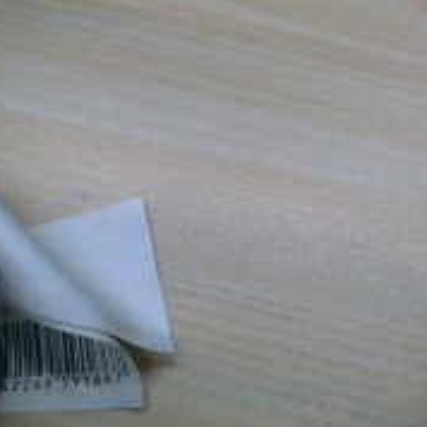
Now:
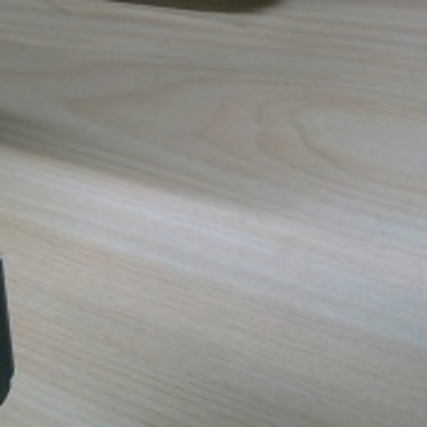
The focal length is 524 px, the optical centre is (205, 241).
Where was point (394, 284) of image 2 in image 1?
out of view
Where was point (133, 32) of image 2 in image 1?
out of view
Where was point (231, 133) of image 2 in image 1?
out of view
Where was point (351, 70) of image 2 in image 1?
out of view
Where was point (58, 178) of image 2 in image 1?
out of view
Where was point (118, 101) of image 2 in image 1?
out of view
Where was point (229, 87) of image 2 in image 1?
out of view
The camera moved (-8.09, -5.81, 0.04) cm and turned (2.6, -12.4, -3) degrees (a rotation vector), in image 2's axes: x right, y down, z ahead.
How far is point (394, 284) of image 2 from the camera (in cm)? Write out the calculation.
In image 1: out of view, so can't triangulate
Depth by eye ≈ 14.7 cm
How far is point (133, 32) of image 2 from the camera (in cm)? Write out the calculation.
In image 1: out of view, so can't triangulate
Depth by eye ≈ 22.1 cm
